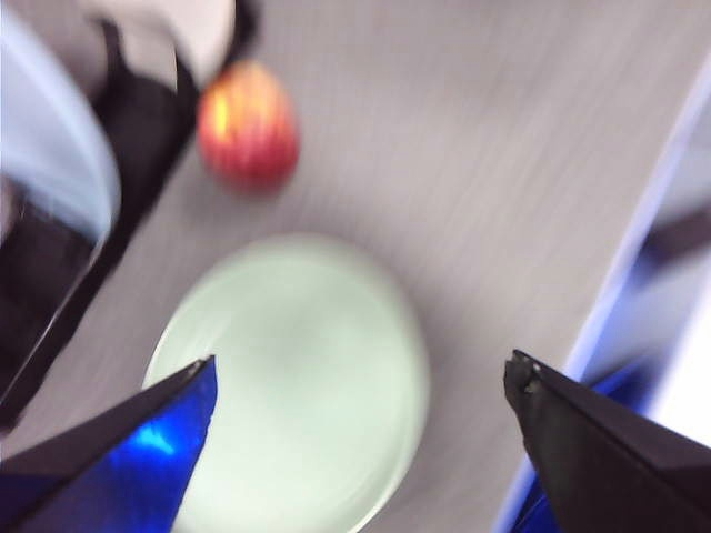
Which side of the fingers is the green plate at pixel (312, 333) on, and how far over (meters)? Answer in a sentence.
The left-right offset of the green plate at pixel (312, 333) with respect to the end effector is 0.04 m to the left.
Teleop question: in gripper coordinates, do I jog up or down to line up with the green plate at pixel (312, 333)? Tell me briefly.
Shift down.
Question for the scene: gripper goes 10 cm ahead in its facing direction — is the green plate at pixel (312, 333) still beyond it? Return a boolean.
True
